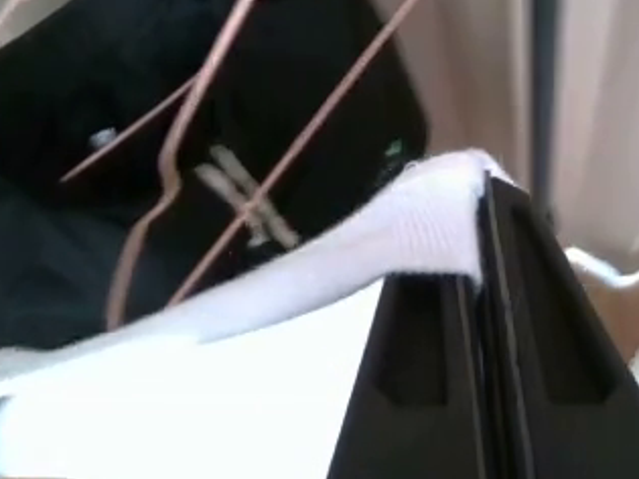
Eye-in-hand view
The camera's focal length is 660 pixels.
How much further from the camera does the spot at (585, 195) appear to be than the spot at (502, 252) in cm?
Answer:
By about 97.1 cm.
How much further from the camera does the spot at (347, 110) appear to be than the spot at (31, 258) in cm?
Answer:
By about 10.9 cm.
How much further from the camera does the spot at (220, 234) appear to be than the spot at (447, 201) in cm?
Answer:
By about 52.7 cm.
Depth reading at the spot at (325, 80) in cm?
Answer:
About 60.9 cm.
